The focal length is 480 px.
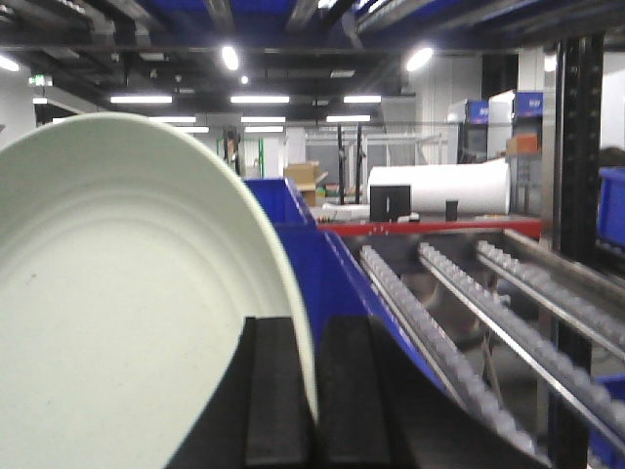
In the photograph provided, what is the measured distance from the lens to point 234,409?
8.2 centimetres

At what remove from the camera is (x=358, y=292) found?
46.3 centimetres

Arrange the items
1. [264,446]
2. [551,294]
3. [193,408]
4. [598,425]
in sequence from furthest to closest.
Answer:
[551,294], [598,425], [193,408], [264,446]

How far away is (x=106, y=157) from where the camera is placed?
19.1 cm

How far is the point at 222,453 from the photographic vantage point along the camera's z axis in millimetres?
71

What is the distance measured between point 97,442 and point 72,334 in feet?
0.138

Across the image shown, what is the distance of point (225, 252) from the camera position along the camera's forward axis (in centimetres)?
17.3

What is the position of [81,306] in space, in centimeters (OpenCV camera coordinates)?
(-9.2, 3.5, 19.5)

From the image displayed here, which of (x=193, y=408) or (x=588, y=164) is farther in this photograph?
(x=588, y=164)

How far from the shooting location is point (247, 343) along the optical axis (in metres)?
0.102

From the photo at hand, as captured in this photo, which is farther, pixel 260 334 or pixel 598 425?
pixel 598 425

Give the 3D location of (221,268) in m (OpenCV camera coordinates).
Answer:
(-0.033, 0.018, 0.175)

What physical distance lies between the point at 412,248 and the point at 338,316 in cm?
120.1

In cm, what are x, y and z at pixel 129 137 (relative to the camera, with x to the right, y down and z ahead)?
(-6.8, -3.0, 18.1)

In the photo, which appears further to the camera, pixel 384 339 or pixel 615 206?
pixel 615 206

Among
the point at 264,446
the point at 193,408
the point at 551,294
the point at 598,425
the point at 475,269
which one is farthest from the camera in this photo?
the point at 475,269

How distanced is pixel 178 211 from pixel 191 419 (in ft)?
0.247

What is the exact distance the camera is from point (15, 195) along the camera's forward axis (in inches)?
7.97

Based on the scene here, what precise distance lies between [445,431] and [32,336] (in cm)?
18.3

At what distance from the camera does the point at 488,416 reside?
560 millimetres

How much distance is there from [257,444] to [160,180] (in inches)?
5.05

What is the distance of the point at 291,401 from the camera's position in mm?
84

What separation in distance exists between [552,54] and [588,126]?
0.759 feet
